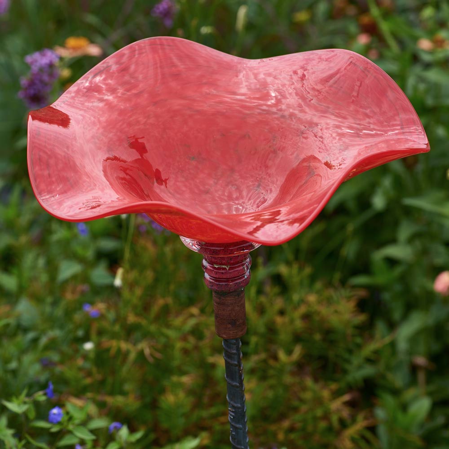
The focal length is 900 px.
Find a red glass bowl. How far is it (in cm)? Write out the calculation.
Position in the image: (216, 139)
Edges: (28, 153), (418, 123)
Size in the image = √((418 − 28)² + (153 − 123)²) = 391 px
Real size ≈ 29.3 cm
Depth = focal length × real size ÷ size in the image = 900 × 29.3 ÷ 391 = 67.4 cm
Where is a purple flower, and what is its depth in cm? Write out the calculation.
Position in the image: (39, 77)
Edges: (31, 107), (46, 48)
Size in the image = √((46 − 31)² + (107 − 48)²) = 61 px
Real size ≈ 6.8 cm
Depth = focal length × real size ÷ size in the image = 900 × 6.8 ÷ 61 = 100.3 cm
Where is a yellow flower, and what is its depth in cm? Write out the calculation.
Position in the image: (78, 47)
Edges: (54, 47), (101, 48)
Size in the image = √((101 − 54)² + (48 − 47)²) = 47 px
Real size ≈ 5.7 cm
Depth = focal length × real size ÷ size in the image = 900 × 5.7 ÷ 47 = 109.1 cm
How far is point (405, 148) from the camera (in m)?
0.614
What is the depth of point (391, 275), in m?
1.001
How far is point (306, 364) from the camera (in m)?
0.981
